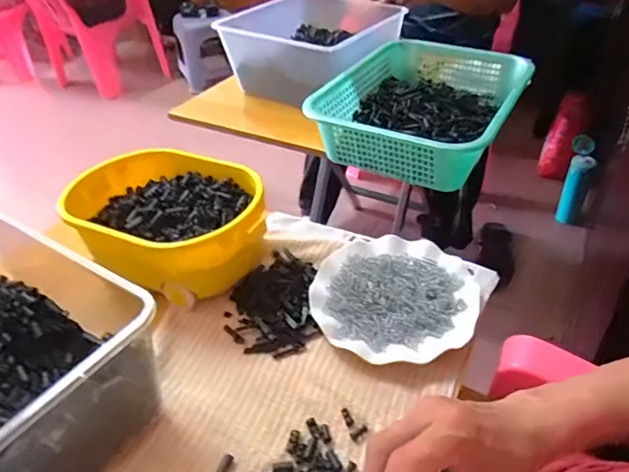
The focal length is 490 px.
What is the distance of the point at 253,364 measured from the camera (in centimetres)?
51.8

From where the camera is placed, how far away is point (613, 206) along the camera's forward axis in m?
1.14

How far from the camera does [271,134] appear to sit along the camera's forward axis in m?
1.06

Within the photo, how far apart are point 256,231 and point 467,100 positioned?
566 mm

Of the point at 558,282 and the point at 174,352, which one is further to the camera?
the point at 558,282

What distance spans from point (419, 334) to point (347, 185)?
959 millimetres

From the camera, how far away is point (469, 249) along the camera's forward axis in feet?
4.29

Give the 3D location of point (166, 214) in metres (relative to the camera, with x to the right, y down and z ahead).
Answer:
(-0.171, -0.026, 0.591)

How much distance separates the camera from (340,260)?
59.4cm

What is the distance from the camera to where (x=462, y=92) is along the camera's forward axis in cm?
94.9

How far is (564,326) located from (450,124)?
852 millimetres

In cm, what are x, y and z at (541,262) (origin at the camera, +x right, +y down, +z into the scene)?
(64.1, 7.6, 133.1)

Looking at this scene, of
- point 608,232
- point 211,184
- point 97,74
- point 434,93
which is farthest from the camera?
point 97,74

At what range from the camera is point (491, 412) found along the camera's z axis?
33.9cm

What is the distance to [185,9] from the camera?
2.27 meters

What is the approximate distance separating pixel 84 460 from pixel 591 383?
411 millimetres

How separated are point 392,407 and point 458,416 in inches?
5.56

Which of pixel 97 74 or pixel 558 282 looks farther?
pixel 97 74

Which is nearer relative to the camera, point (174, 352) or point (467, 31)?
point (174, 352)

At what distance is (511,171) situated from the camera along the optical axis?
64.58 inches

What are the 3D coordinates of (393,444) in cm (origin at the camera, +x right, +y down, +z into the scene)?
(5.3, 13.6, 32.1)

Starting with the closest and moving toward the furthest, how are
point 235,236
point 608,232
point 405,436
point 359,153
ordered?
point 405,436
point 235,236
point 359,153
point 608,232

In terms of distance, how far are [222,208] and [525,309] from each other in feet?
3.56
